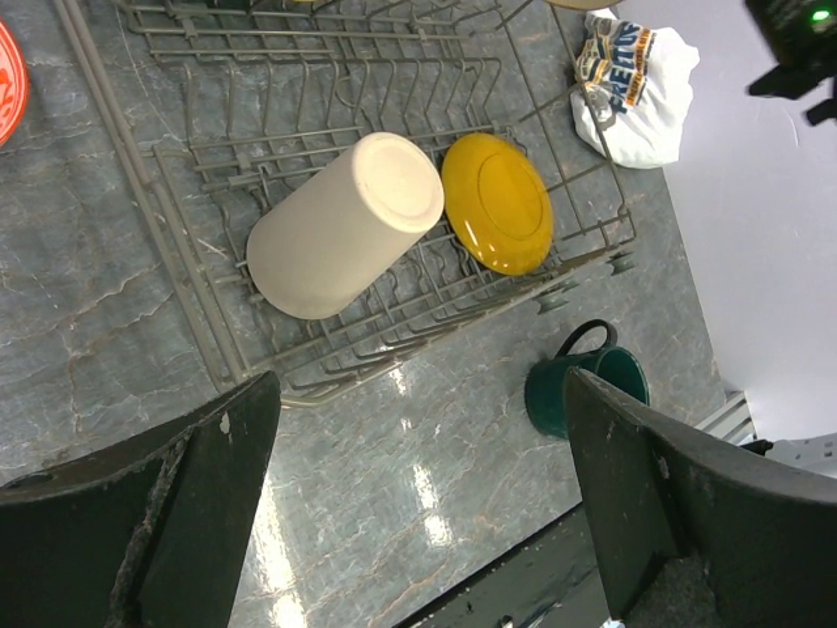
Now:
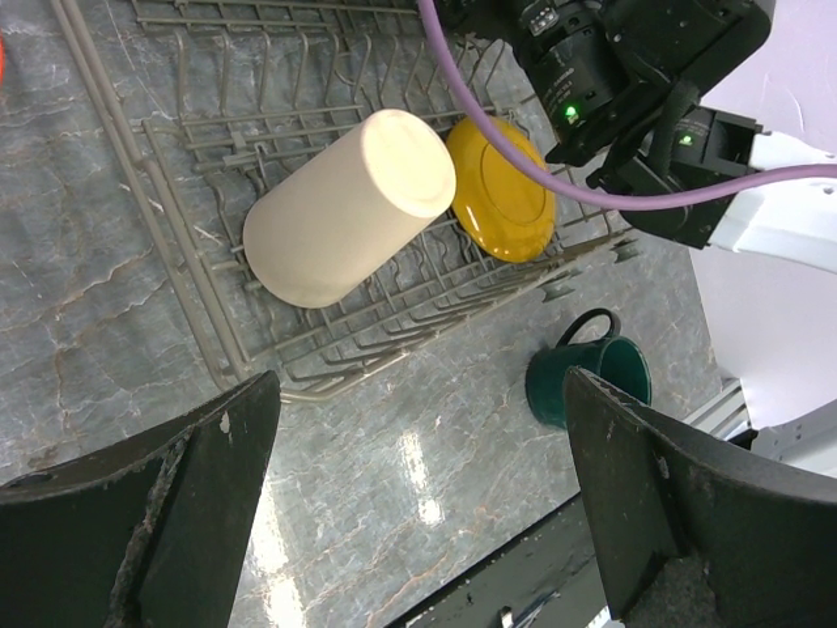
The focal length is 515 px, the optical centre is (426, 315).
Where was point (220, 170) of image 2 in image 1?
[226, 189]
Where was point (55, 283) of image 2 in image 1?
[71, 294]
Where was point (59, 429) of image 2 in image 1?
[72, 432]
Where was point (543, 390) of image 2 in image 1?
[542, 400]
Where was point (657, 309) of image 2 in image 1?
[657, 322]
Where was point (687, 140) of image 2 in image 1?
moved
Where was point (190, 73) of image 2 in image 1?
[199, 98]
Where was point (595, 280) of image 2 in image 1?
[594, 293]
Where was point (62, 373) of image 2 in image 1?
[75, 379]
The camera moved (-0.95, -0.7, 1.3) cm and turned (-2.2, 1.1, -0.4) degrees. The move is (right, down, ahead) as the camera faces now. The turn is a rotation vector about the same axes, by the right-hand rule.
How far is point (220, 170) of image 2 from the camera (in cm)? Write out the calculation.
Match in image 1: (226, 189)
Lens distortion: small
Corrected for the turn = (226, 189) rotated by (2.2, -1.1, 0.4) degrees = (213, 165)
Shift in x = 213 - 220 = -7 px, too small to triangulate
Estimated depth ~ 34.7 cm
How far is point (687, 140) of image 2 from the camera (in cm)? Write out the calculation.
Match in image 1: it moved, so can't triangulate
Estimated depth ~ 29.6 cm
